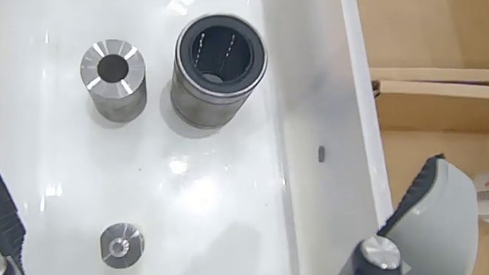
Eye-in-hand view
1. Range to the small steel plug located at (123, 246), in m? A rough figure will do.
around 0.19 m
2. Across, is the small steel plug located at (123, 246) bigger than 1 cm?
yes
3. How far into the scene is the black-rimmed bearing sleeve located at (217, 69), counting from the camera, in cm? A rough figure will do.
around 24 cm
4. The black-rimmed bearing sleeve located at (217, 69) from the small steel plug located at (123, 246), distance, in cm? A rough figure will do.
around 13 cm
